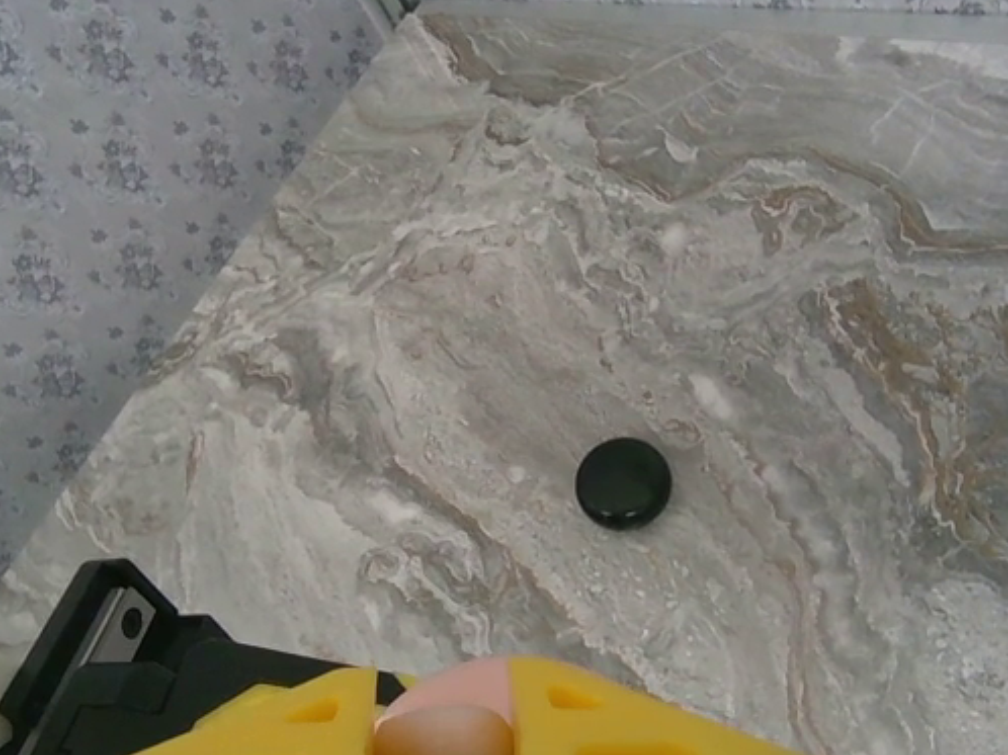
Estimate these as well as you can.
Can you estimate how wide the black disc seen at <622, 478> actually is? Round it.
Around 0.05 m
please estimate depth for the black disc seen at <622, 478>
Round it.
Around 0.40 m
